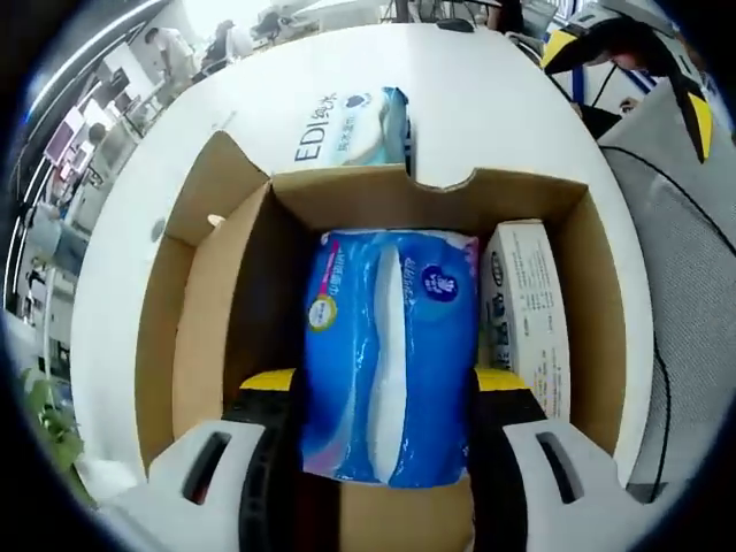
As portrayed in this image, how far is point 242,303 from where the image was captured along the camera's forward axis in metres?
0.087

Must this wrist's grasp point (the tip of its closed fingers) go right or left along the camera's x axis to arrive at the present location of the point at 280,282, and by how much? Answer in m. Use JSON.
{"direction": "left", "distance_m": 0.044}

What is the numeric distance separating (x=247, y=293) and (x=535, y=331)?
122mm

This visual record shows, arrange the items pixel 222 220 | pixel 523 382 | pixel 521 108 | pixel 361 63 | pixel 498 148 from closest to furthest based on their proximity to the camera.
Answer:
pixel 523 382
pixel 222 220
pixel 498 148
pixel 521 108
pixel 361 63

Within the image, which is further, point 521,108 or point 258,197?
point 521,108

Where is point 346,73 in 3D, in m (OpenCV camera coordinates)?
(-0.051, -0.310, 0.296)

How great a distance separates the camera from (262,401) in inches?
2.88

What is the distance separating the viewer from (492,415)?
2.54 inches

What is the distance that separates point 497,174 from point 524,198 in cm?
2.1

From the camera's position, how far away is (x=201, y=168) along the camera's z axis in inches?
3.92

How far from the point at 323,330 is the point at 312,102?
0.308 meters

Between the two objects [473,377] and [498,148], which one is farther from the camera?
[498,148]

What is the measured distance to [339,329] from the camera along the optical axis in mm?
103

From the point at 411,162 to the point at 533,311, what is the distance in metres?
0.167

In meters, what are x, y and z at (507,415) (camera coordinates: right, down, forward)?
(0.044, 0.050, 0.063)

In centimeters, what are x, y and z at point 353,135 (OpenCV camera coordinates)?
(-1.6, -8.3, 13.8)

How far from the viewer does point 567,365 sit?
0.080 meters

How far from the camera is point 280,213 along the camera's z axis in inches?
4.21

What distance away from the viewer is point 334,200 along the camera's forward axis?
107 millimetres

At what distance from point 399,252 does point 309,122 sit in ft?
0.397

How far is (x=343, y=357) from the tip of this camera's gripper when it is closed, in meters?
0.032

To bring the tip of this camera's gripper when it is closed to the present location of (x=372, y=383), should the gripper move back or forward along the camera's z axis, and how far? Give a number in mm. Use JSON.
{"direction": "back", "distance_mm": 33}

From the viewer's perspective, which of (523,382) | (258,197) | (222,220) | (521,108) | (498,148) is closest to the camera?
(523,382)

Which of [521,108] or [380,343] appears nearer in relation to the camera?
[380,343]

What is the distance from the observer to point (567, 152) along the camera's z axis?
0.195 metres

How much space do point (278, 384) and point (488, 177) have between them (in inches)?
4.74

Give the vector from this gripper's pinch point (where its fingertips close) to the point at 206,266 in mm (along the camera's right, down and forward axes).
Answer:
(-111, -51, 8)
